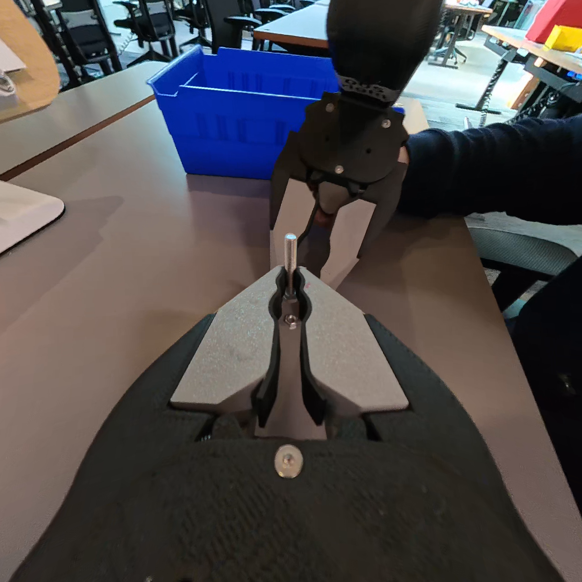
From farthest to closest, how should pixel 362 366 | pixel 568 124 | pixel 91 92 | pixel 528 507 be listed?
pixel 91 92
pixel 568 124
pixel 528 507
pixel 362 366

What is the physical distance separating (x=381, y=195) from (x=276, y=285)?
0.116 m

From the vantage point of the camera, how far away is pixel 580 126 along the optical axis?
249mm

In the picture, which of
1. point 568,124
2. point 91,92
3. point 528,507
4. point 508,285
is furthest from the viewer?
point 91,92

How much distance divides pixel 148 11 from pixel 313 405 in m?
4.195

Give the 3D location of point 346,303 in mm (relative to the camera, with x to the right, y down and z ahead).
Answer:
(23, 5, 101)

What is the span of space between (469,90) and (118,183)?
516.2cm

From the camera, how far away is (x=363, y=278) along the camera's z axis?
0.817 ft

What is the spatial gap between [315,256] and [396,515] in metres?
0.234

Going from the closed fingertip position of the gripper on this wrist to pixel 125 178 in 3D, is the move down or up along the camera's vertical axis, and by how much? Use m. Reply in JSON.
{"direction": "up", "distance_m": 0.137}

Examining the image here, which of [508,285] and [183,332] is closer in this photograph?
[183,332]

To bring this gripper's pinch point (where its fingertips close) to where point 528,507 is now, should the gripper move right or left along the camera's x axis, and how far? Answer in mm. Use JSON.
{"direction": "right", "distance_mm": 142}

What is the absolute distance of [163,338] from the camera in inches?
7.70

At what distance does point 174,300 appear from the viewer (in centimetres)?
21.8

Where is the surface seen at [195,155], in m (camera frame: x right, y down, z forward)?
(-0.126, -0.179, 0.324)

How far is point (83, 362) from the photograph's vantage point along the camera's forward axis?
0.591 ft

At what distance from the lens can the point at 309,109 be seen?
0.564ft

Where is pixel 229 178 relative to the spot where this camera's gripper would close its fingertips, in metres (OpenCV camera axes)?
(-0.087, -0.145, 0.195)

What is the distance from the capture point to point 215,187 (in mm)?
331

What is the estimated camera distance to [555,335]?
0.847 ft

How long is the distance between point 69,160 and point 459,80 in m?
5.684

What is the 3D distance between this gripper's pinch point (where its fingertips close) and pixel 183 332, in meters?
0.111

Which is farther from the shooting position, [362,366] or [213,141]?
[213,141]

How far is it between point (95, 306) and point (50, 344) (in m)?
0.039

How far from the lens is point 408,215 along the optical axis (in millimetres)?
323

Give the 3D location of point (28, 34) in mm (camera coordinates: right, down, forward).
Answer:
(-229, -224, 213)

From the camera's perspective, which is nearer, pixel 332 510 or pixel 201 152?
pixel 332 510
